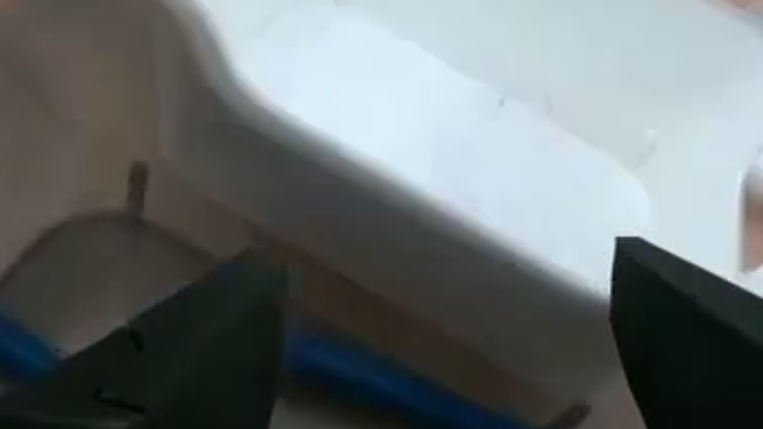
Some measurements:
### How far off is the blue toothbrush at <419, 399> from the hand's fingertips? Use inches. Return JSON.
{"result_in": 4.2}

